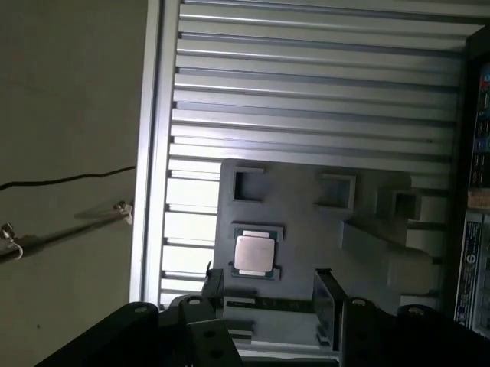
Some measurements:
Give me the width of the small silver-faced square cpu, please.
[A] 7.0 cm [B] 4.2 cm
[B] 4.2 cm
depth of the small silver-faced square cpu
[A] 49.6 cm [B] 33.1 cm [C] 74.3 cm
[B] 33.1 cm
